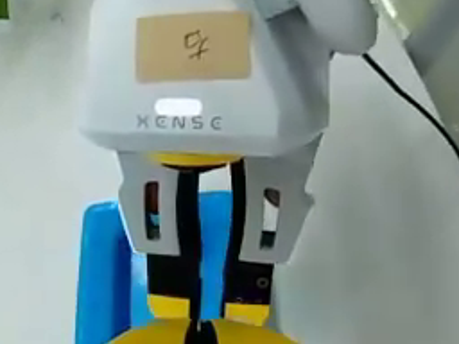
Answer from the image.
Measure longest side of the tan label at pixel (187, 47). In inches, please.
The actual length of the tan label at pixel (187, 47) is close to 1.0 inches.

